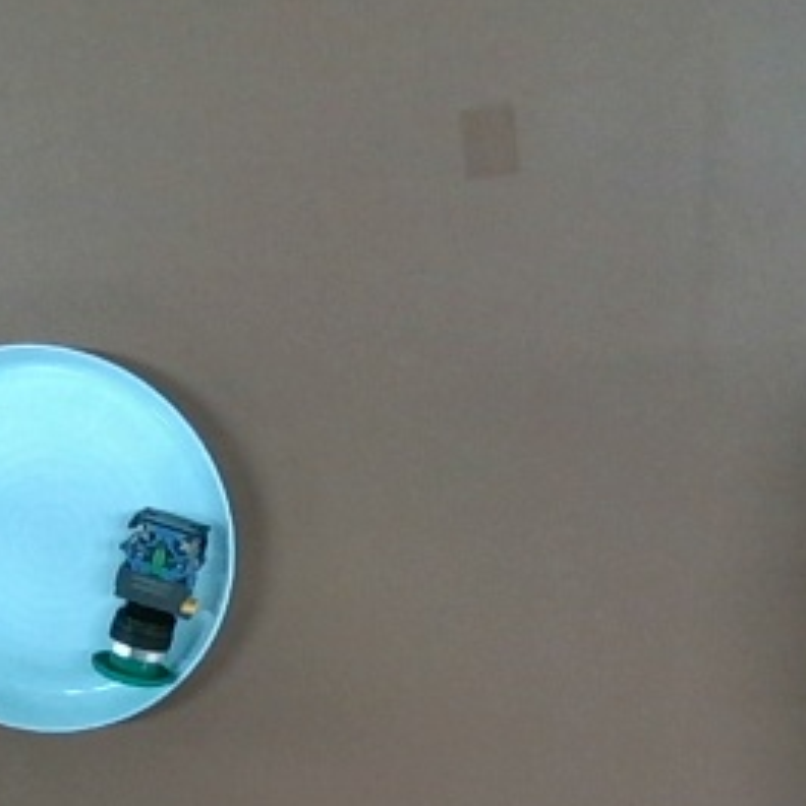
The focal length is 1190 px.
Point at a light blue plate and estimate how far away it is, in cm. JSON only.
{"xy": [7, 471], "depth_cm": 56.2}
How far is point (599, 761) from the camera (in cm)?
57.4
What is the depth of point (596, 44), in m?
0.51
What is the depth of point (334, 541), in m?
0.56
